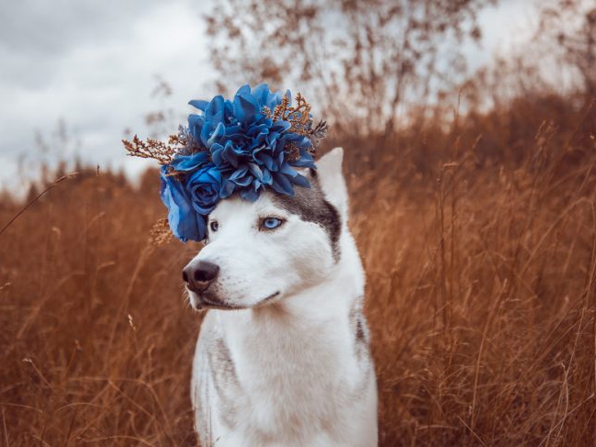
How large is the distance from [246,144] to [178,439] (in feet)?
5.98

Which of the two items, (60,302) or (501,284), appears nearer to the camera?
(501,284)

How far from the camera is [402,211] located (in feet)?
15.0

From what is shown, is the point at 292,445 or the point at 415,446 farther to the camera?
the point at 415,446

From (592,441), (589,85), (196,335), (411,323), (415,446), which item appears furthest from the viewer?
(589,85)

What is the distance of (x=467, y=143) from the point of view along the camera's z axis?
7638 mm

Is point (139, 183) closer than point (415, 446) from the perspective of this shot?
No

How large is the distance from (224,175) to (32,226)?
4993mm

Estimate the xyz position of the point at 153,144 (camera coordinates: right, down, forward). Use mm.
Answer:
(-622, -341, 2178)

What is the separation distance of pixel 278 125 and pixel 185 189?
52cm

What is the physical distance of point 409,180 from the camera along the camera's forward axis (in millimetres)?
6564

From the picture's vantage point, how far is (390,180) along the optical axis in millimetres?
5705

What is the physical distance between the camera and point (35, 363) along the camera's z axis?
3332 millimetres

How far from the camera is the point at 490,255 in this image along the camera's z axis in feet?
11.3

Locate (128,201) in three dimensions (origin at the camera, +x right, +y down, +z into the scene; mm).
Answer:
(-2619, -341, 7788)

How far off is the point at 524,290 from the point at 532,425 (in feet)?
3.50

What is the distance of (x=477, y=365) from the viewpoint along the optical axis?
93.5 inches

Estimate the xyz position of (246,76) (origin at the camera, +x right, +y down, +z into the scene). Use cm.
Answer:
(-69, -198, 676)

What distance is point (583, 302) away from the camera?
2.30 m

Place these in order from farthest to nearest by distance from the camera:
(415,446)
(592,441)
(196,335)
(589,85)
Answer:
(589,85) > (196,335) > (415,446) > (592,441)

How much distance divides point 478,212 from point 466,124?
604 centimetres

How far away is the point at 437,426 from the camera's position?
239 centimetres

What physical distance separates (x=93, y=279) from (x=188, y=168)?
205cm
